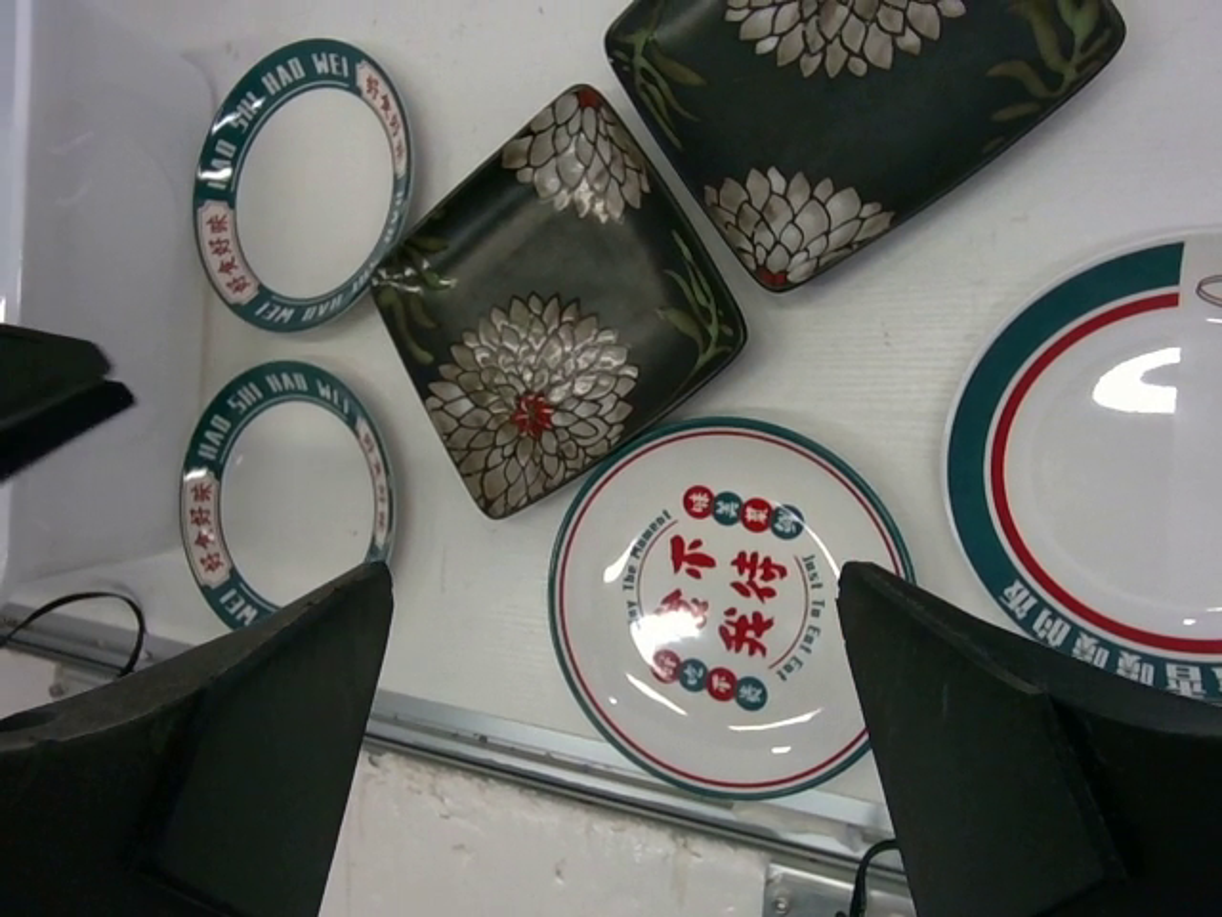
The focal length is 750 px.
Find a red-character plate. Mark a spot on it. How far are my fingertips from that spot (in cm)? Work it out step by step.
Where the fingertips would meet: pixel (610, 582), depth ≈ 14.9 cm
Red-character plate: pixel (701, 549), depth ≈ 41.1 cm
Forward = object depth - fingertip depth = 41.1 - 14.9 = 26.2 cm
Right of the fingertips ≈ 4.6 cm
Down from the fingertips ≈ 2.3 cm
Total distance = √(forward² + right² + down²) = √(26.2² + 4.6² + 2.3²) = 26.7 cm
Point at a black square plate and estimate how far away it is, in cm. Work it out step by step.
Position in the image: (558, 306)
Opposite edges: (417, 389), (679, 209)
Size in pixels = √((679 - 417)² + (389 - 209)²) = 318 px
True size ≈ 19.1 cm
Depth = focal length · true size / size in pixels = 750 · 19.1 / 318 = 45.0 cm
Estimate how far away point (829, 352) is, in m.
0.388
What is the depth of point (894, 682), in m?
0.118
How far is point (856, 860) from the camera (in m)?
0.378
